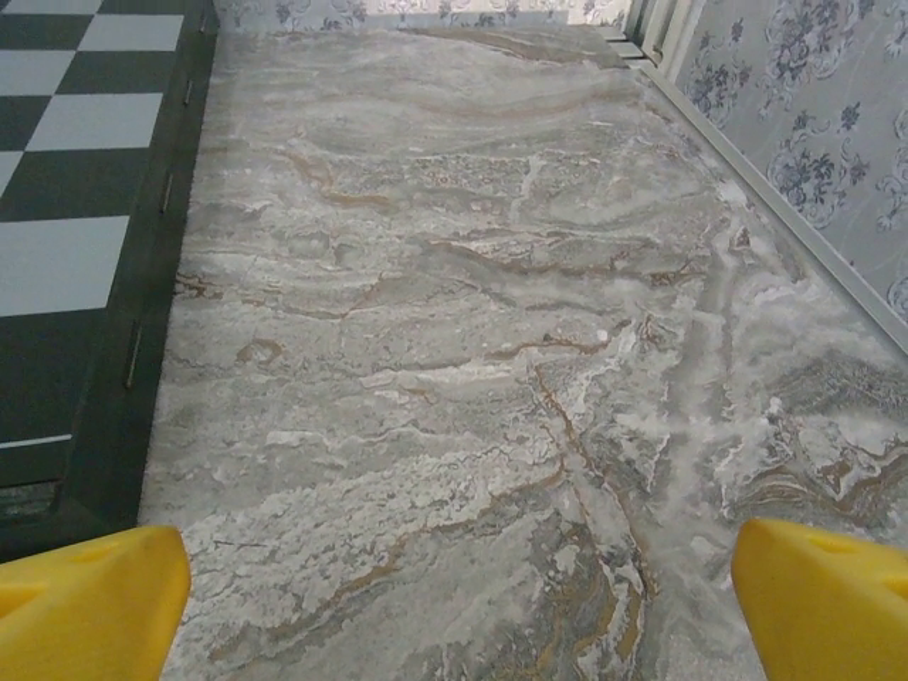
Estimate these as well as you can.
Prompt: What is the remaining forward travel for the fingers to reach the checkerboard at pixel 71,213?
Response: ~10.2 cm

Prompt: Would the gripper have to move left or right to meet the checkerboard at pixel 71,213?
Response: Left

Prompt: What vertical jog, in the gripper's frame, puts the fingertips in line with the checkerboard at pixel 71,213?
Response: 3.5 cm up

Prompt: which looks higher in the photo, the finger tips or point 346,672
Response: The finger tips

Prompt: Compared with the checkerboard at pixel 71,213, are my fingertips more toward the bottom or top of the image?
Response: Bottom

